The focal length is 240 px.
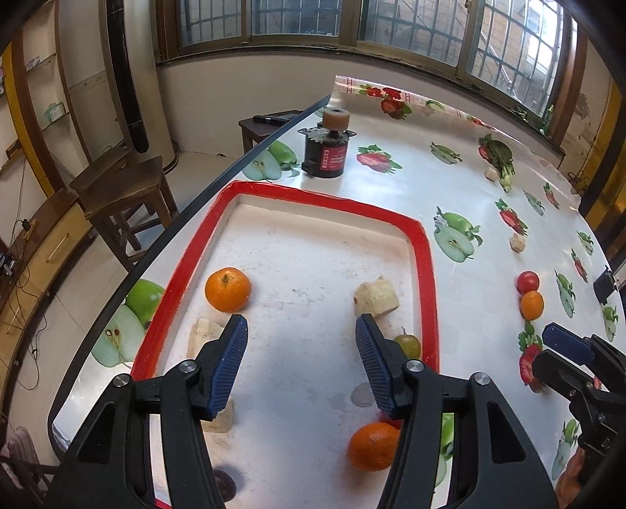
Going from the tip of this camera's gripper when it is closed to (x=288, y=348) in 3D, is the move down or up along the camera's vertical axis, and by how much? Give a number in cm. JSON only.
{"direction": "down", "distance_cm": 3.3}

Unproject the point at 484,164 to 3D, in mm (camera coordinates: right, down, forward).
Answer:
(426, -214, 410)

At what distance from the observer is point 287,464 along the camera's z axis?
0.119m

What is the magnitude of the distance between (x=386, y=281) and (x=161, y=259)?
7.66 inches

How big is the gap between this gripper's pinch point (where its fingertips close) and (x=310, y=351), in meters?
0.055

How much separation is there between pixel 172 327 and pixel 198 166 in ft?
5.964

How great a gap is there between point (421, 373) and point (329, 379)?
4.08 inches

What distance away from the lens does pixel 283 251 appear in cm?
22.3

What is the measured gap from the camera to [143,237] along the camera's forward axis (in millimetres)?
1196

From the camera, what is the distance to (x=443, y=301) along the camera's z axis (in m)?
0.206

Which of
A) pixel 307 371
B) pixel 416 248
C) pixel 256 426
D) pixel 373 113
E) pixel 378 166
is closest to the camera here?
pixel 256 426

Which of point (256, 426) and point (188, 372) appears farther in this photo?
point (256, 426)

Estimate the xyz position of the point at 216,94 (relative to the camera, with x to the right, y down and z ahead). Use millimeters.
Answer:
(-574, -1104, 1303)

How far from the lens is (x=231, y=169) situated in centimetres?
31.7

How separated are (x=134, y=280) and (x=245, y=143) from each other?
118.3 centimetres

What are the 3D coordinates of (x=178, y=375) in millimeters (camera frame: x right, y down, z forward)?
(-43, 41, 69)

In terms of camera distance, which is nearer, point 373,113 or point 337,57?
point 373,113

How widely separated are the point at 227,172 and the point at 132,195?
69.8 cm

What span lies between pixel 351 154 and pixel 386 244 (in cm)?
19.6

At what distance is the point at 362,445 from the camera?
0.361 feet

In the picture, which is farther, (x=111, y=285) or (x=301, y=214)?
(x=111, y=285)

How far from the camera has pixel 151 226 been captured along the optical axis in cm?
113.5

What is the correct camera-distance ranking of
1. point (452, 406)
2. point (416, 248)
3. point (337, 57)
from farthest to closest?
point (337, 57) > point (416, 248) > point (452, 406)

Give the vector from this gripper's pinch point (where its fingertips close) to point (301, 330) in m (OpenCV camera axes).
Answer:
(0.001, 0.022, 0.050)

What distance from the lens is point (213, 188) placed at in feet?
0.923

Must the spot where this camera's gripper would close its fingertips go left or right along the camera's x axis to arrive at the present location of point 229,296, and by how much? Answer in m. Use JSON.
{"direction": "left", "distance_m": 0.052}

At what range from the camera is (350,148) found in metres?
0.373
